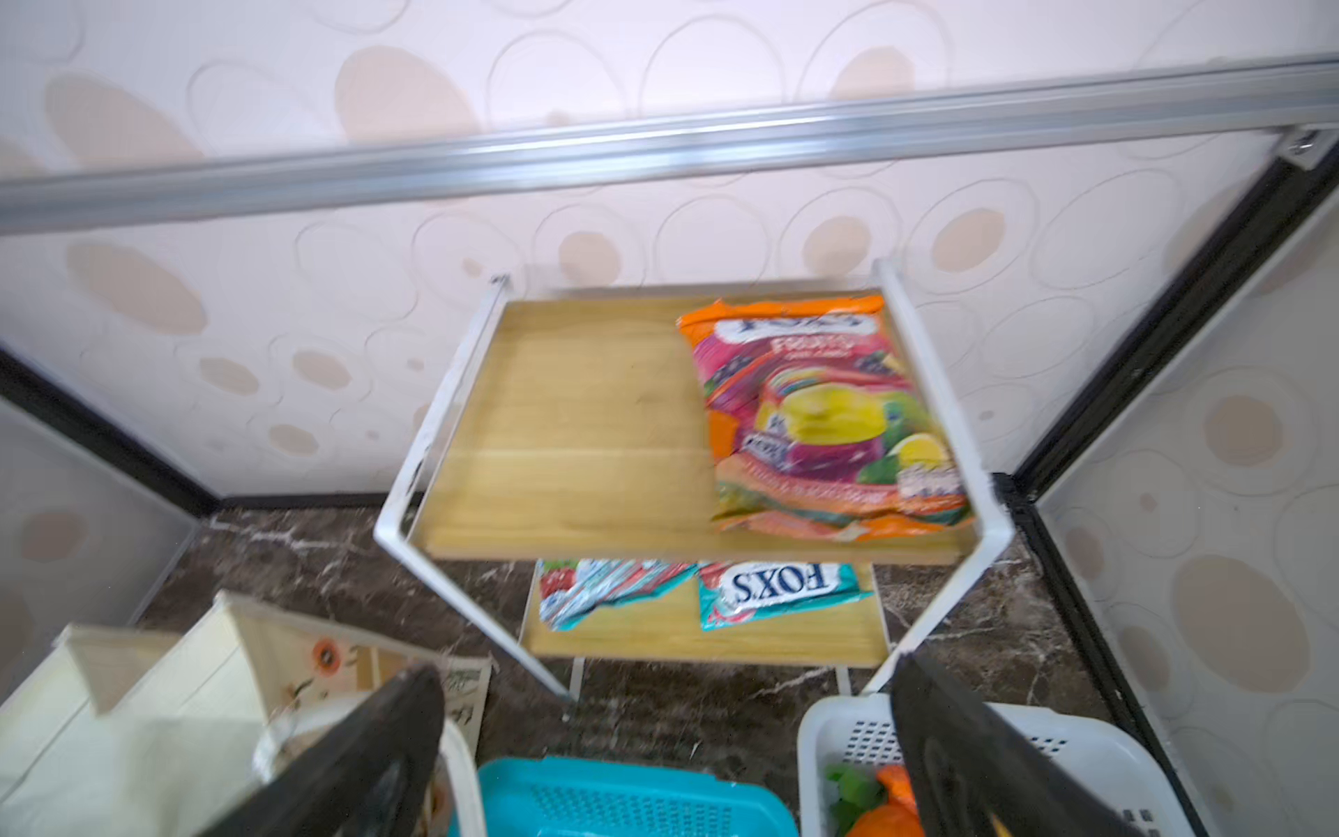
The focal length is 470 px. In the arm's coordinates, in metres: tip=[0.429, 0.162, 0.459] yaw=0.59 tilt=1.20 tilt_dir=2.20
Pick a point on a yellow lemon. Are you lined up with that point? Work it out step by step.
Yellow lemon: at (918, 448)
Where the gripper would land, going straight down: (707, 817)
Error right in the picture ~ 0.115 m
Error up in the picture ~ 0.114 m
Picture right, in the arm's axes = (cos(yaw), sin(yaw)) = (cos(0.59), sin(0.59)) = (0.831, 0.556)
Picture up, in the arm's axes = (-sin(yaw), cos(yaw)) = (-0.556, 0.831)
Move = error right * picture right + error up * picture up = 0.115 * (0.831, 0.556) + 0.114 * (-0.556, 0.831) = (0.032, 0.159) m
Goal = tip + move = (0.429, 0.162) + (0.032, 0.159) = (0.461, 0.321) m
Length of the move = sqrt(0.032**2 + 0.159**2) = 0.162 m
Lined up (within 0.02 m)? 0.162 >= 0.02, so no
